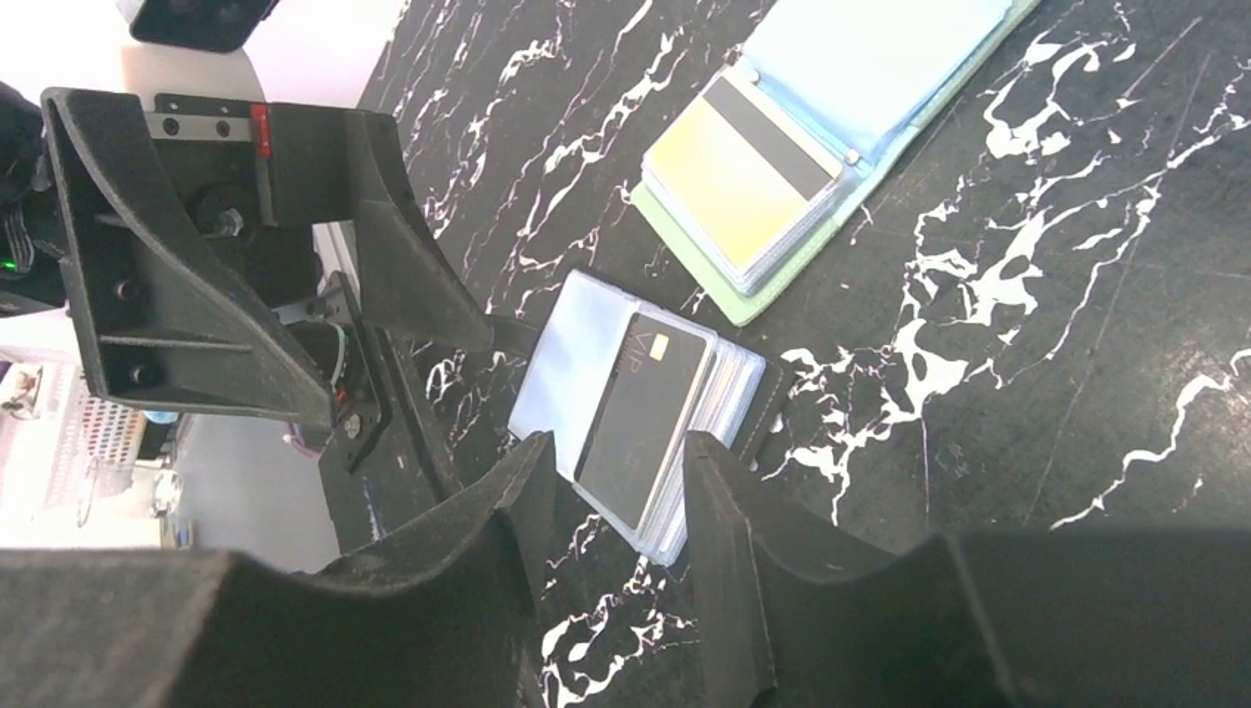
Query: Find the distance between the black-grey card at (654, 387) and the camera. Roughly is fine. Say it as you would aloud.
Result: eleven inches
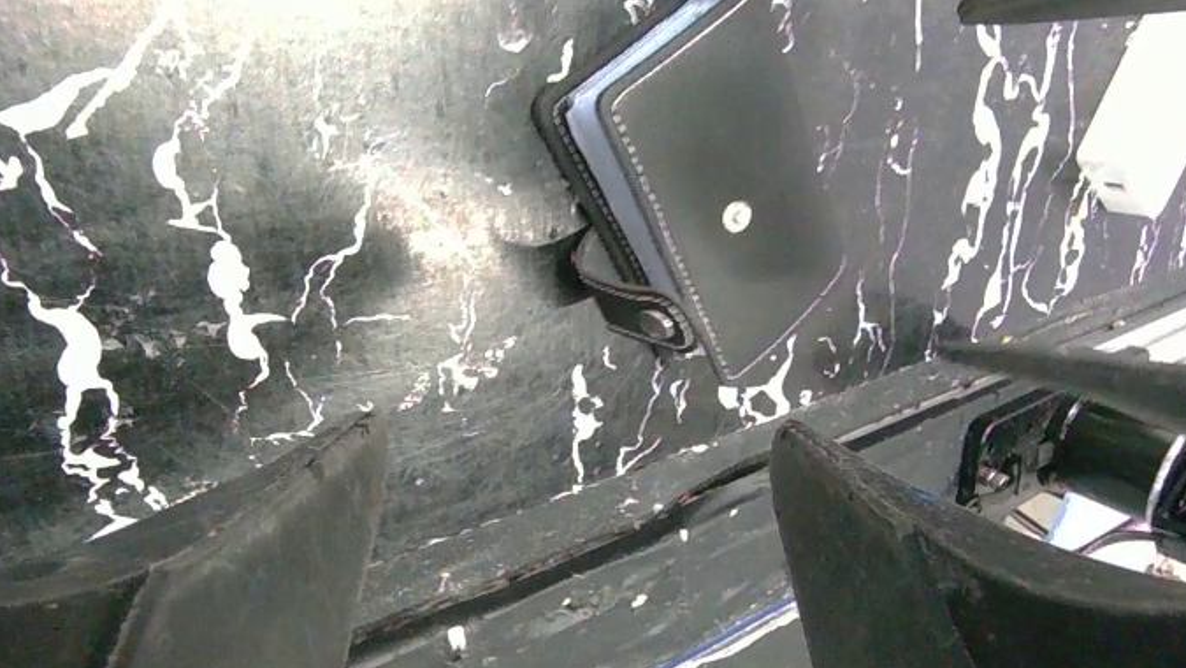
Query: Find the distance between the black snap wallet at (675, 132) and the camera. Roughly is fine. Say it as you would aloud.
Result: eight inches
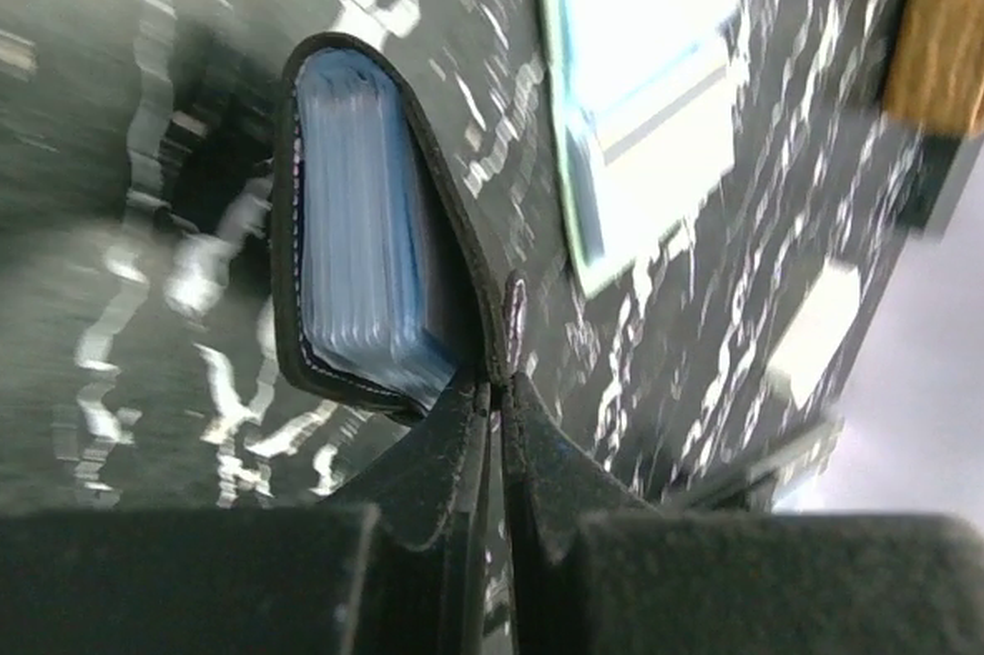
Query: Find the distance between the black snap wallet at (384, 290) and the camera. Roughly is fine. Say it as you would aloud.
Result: five inches
